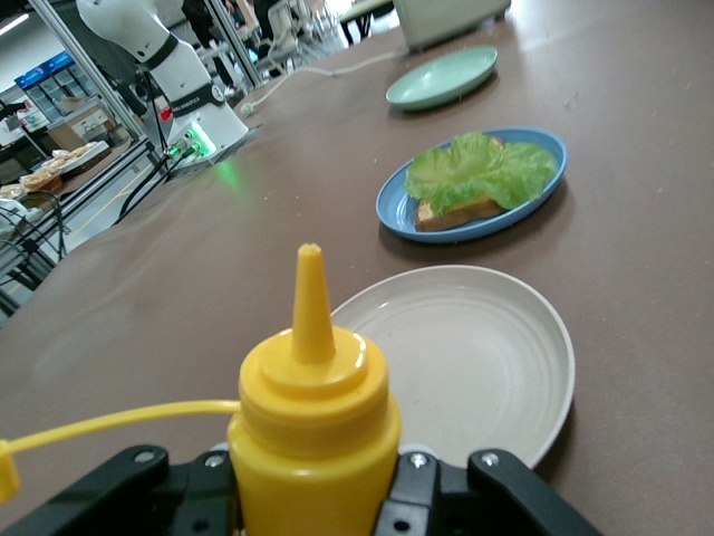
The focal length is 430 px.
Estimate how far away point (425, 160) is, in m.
0.470
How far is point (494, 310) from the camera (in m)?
0.312
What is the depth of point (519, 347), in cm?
28.3
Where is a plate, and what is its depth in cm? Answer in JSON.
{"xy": [393, 209], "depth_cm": 47.7}
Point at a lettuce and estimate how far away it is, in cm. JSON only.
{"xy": [481, 166], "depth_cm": 42.8}
